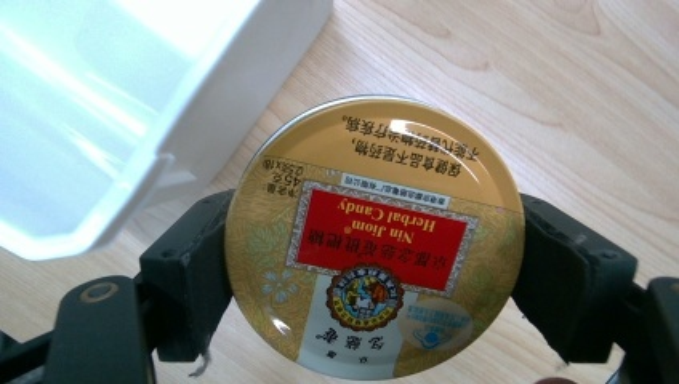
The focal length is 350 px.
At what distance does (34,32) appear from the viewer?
0.221 meters

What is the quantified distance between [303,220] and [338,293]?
1.8cm

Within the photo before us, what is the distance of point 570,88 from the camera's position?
0.755 ft

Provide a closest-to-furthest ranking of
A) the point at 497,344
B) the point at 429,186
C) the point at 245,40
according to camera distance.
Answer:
1. the point at 429,186
2. the point at 245,40
3. the point at 497,344

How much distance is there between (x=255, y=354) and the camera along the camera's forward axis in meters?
0.248

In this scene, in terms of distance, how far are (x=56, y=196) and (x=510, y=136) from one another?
307mm

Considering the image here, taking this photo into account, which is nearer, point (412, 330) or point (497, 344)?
point (412, 330)

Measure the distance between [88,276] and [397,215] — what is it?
256 mm

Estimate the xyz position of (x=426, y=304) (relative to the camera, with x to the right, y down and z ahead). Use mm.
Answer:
(20, 25, 77)

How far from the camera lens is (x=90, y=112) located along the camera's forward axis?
0.743ft

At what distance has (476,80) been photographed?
0.229m

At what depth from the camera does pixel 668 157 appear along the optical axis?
0.236 m

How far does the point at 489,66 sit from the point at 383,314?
207 millimetres

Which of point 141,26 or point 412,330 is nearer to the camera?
point 412,330

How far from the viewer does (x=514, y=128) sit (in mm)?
232

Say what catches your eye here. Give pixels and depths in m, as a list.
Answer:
- bin (120, 112): 0.227 m
- round gold candy tin (373, 240): 0.074 m

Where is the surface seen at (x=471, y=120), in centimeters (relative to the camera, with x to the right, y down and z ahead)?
(8.9, -4.8, 23.1)

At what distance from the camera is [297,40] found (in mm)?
196
